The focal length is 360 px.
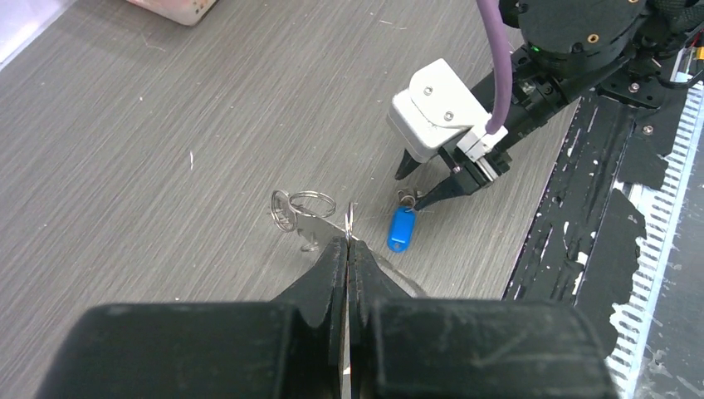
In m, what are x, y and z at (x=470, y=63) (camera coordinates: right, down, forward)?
(0.151, -0.176, 0.454)

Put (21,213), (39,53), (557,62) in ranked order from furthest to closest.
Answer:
(39,53) > (21,213) > (557,62)

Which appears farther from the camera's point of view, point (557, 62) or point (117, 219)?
point (117, 219)

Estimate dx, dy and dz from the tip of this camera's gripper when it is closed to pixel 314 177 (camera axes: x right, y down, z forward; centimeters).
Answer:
(-4.0, -4.5, 25.8)

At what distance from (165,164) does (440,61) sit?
345 mm

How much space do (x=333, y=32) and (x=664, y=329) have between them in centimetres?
49.5

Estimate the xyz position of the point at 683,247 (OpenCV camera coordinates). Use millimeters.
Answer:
(332, 45, 355)

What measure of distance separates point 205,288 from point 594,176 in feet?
1.420

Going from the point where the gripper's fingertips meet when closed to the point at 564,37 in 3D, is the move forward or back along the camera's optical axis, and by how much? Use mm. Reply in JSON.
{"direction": "forward", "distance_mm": 35}

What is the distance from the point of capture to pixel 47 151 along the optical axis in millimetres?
437

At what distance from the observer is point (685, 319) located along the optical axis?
33.1cm

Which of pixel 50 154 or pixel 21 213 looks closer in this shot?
pixel 21 213

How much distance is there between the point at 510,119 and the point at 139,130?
42.2cm

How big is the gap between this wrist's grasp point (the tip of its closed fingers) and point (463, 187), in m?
0.143

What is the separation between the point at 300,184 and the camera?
405 millimetres

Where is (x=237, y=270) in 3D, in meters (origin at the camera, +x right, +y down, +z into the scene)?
(-0.119, 0.071, 0.373)

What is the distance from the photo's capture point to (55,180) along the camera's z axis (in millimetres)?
422

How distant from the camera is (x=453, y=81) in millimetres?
214

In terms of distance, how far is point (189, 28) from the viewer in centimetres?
49.9

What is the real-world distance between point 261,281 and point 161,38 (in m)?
0.376

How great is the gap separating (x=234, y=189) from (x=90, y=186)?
175 mm

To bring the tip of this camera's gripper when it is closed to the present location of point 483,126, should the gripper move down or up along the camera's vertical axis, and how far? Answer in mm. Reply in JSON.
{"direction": "up", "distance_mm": 62}

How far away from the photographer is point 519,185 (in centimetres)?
39.1

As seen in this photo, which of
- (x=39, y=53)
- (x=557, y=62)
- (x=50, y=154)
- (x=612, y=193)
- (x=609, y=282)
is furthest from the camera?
(x=39, y=53)

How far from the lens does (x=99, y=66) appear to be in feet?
1.584

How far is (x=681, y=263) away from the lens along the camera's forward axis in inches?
13.76

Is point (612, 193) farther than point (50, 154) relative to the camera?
No
